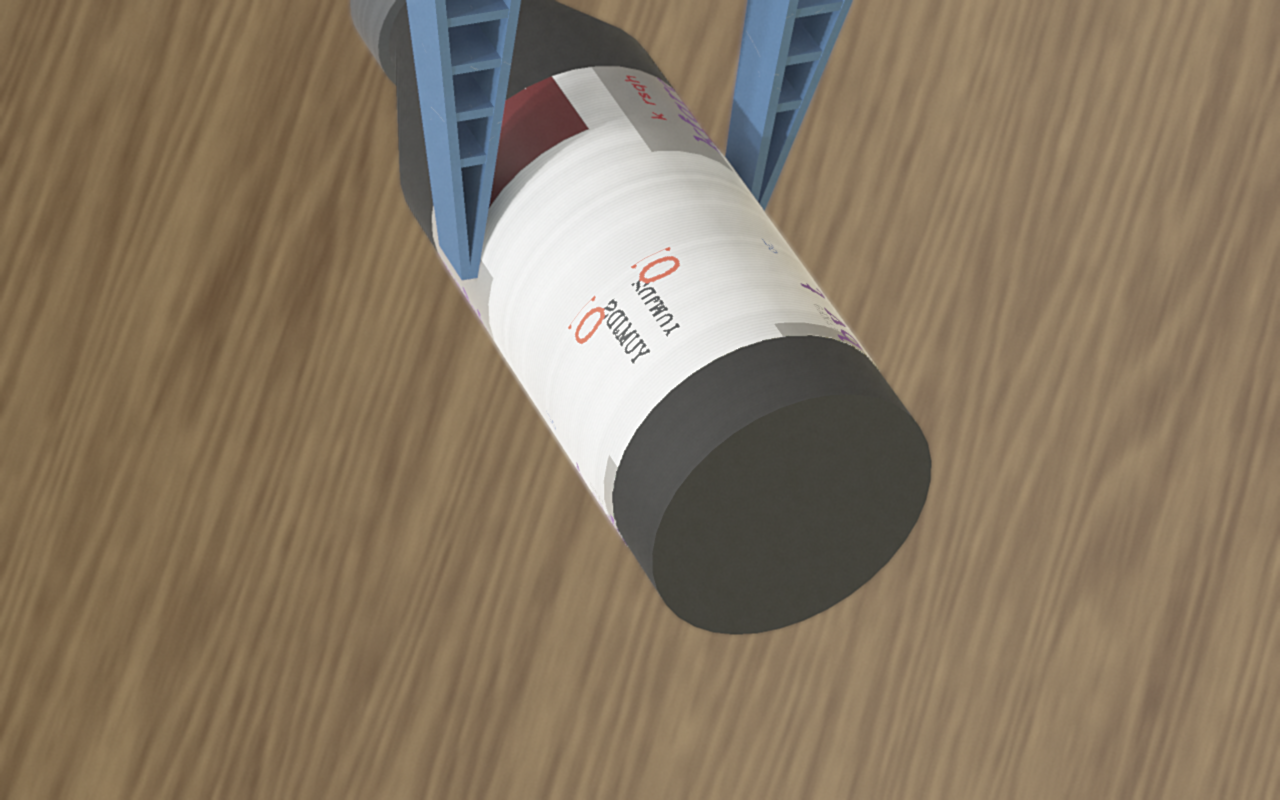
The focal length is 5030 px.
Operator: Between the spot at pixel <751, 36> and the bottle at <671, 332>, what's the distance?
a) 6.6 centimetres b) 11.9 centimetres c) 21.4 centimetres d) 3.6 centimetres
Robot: a)
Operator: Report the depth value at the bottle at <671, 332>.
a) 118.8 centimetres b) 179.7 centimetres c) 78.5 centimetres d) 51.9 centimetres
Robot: c)
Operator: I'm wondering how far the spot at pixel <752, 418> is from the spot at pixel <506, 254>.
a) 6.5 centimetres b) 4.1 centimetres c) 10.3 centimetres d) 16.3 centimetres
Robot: a)
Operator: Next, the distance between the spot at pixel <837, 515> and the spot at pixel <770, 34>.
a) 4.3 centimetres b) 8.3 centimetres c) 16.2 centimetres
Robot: b)
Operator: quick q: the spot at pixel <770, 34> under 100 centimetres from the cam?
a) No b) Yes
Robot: b)
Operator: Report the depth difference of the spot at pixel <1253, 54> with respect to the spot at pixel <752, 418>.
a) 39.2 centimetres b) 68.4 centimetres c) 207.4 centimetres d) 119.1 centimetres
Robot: d)
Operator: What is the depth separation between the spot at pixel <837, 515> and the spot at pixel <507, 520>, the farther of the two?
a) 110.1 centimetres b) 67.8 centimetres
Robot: a)
